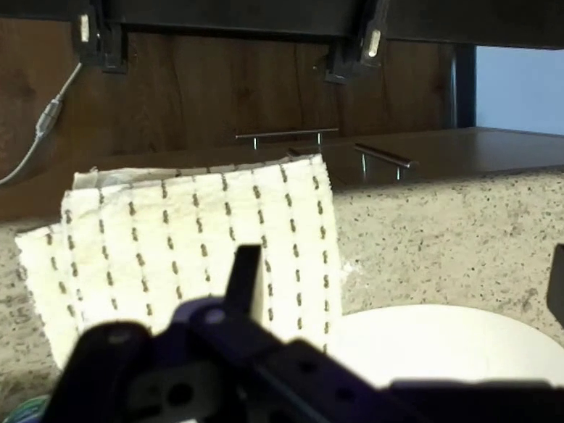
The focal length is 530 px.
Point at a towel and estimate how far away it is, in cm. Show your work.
Position in the image: (134, 255)
Endpoints: (23, 274), (338, 251)
Span in the image = sqrt((338 - 23)^2 + (274 - 251)^2) = 316 px
Real span ≈ 22.9 cm
Distance from the camera = focal length * real span / span in the image = 530 * 22.9 / 316 = 38.4 cm
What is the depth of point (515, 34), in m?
0.457
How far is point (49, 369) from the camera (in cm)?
40.1
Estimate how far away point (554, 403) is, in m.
0.092
